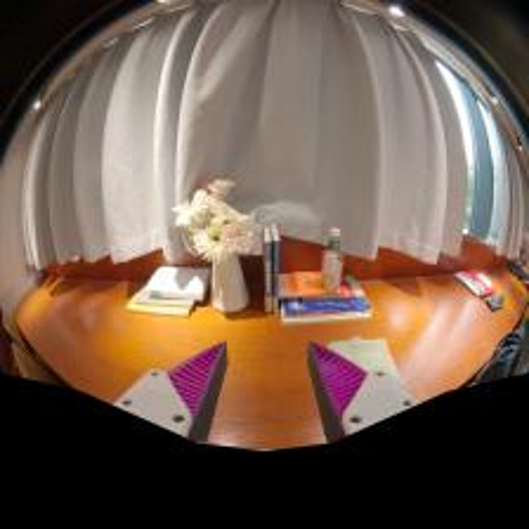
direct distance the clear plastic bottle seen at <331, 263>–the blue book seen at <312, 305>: 145 mm.
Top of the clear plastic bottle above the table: 247 mm.
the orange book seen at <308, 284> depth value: 693 mm.
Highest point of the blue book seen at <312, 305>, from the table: 29 mm.
